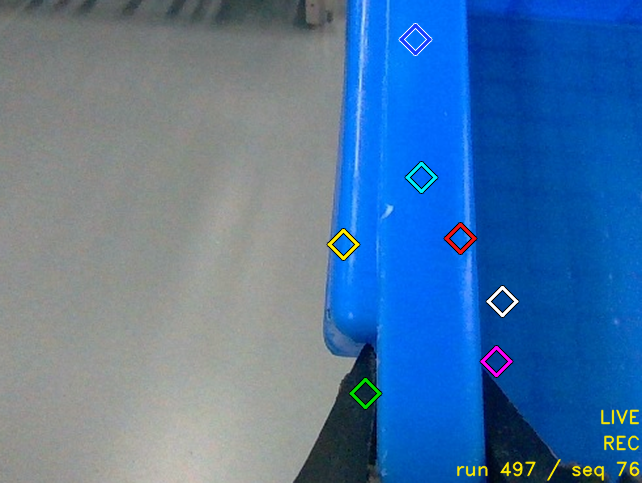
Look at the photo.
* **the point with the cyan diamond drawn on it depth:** 7.9 cm
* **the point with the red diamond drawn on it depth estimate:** 7.7 cm
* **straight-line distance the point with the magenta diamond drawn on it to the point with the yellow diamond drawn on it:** 18.0 cm
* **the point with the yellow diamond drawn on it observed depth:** 8.2 cm
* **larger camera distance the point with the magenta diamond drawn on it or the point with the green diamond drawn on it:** the point with the magenta diamond drawn on it
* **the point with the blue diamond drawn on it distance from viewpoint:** 8.7 cm
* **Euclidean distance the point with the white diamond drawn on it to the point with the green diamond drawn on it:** 18.3 cm
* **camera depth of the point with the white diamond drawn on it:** 24.4 cm
